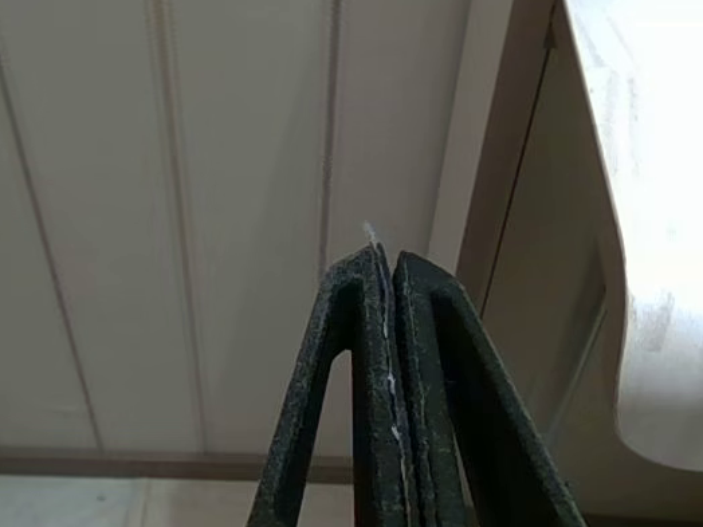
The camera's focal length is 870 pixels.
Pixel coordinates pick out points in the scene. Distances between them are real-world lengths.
Q1. How far would I have to move to get from the spot at (670, 254) to the spot at (647, 398) in a straight line?
A1. As the crow flies, the spot at (670, 254) to the spot at (647, 398) is 51 mm.

Q2. From where this photo was taken, how far away is the spot at (647, 398)?
A2. The camera sees the spot at (647, 398) at a depth of 307 mm.

Q3. What's the range from the camera to the spot at (180, 317)?
A3. The range from the camera to the spot at (180, 317) is 938 mm.

Q4. Which of these two is further from the camera: the spot at (628, 279), the spot at (20, 165)?
A4. Comparing the spot at (20, 165) and the spot at (628, 279), the more distant object is the spot at (20, 165).

